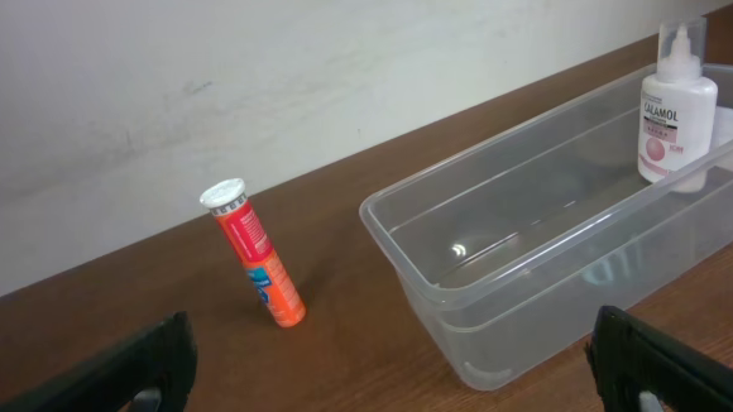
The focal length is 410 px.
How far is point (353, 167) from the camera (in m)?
0.60
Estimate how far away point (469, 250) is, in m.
0.36
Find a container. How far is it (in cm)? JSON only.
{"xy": [528, 234], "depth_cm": 36.9}
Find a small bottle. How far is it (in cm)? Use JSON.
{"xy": [678, 97], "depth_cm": 32.6}
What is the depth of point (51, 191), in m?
0.53
